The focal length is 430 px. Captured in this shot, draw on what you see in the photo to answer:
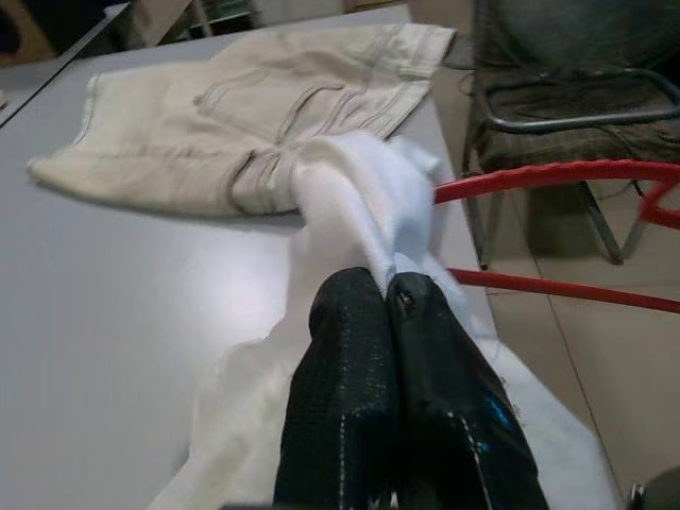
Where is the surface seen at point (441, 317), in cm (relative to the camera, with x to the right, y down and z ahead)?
(1.7, 1.0, 7.2)

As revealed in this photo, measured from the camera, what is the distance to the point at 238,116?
0.536 m

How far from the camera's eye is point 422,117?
1.748 ft

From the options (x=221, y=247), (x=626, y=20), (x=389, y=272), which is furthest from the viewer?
(x=626, y=20)

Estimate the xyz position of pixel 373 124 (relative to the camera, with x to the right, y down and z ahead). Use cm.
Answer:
(3.8, -16.0, 51.8)

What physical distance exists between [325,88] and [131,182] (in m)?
0.270

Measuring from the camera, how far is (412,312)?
0.239 feet

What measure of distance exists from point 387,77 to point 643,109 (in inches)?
27.17

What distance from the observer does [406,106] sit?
0.542 metres

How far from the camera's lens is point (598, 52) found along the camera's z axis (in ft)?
3.137

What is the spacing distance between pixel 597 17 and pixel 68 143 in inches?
40.98

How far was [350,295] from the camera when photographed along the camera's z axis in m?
0.077

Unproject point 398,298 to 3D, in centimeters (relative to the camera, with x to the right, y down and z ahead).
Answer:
(1.0, 0.8, 7.8)

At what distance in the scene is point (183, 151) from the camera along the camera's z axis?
518 mm

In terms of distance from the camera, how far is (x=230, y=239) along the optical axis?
1.429 feet

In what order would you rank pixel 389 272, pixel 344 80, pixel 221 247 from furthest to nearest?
pixel 344 80, pixel 221 247, pixel 389 272

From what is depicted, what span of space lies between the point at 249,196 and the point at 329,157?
0.325 metres

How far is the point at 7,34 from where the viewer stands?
2.800 ft

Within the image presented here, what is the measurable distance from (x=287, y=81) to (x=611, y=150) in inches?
28.58

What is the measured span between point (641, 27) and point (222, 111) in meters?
0.918

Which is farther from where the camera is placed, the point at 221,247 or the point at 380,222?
the point at 221,247

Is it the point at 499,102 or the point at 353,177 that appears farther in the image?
the point at 499,102
